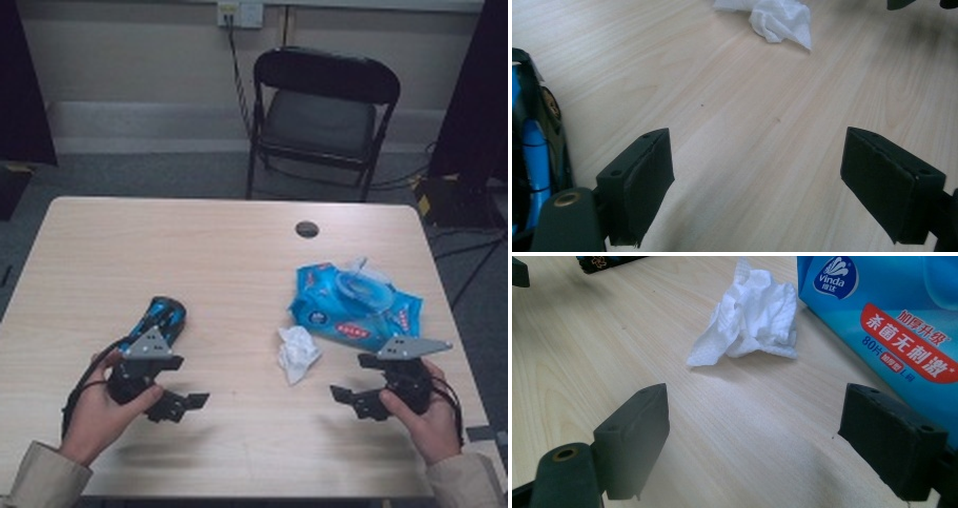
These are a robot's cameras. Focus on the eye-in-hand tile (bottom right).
> Tell me which of the wipe located at (747, 316) and pixel (792, 485) sits nearer to the lens.
pixel (792, 485)
> i need the depth for the pack located at (890, 323)
approximately 12.9 cm
> Distance of pixel (757, 331) from the lens?
approximately 15.4 cm
> In this picture, how far from the camera is pixel (769, 369)?
approximately 16.5 cm
> Let me know the depth of pixel (548, 407).
approximately 17.5 cm
> In this photo, does pixel (635, 408) lie less than 20 cm from the point the shot was taken from?
yep
